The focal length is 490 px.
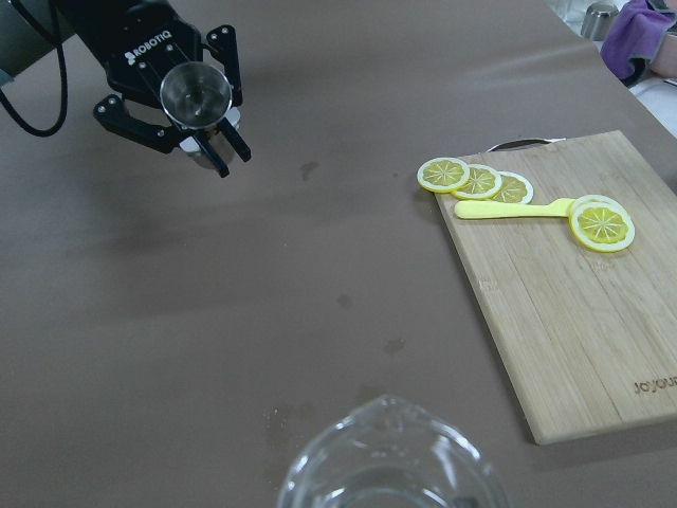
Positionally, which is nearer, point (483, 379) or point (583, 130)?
point (483, 379)

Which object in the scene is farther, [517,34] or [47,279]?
[517,34]

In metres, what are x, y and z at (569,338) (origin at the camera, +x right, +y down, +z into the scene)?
(0.196, 0.073, 0.418)

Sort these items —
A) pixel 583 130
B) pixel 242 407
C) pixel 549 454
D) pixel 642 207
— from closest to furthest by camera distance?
pixel 549 454 → pixel 242 407 → pixel 642 207 → pixel 583 130

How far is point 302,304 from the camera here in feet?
1.581

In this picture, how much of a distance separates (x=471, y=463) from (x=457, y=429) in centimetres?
2.7

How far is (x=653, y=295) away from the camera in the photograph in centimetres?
43.8

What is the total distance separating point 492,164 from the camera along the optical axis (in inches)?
22.25

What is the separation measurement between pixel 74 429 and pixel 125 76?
298 millimetres

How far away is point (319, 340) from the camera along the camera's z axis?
1.490 ft

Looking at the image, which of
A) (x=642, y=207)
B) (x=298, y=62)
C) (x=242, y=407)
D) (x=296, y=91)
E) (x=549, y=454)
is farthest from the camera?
(x=298, y=62)

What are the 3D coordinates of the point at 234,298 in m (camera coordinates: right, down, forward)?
(-0.106, 0.047, 0.492)

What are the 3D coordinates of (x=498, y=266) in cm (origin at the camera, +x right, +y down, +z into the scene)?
(15.3, 1.3, 47.2)

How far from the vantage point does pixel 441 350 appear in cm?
43.8

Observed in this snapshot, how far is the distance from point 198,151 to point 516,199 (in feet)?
1.073

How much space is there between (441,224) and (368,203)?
0.288 ft

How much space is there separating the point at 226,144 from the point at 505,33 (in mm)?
571

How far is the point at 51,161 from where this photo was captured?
66.2 centimetres

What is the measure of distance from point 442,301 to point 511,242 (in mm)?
93

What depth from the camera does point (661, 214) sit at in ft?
1.632

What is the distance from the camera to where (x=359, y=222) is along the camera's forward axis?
547 mm

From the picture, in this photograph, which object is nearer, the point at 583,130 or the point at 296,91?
the point at 583,130

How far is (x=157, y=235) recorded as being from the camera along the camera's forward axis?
558 mm
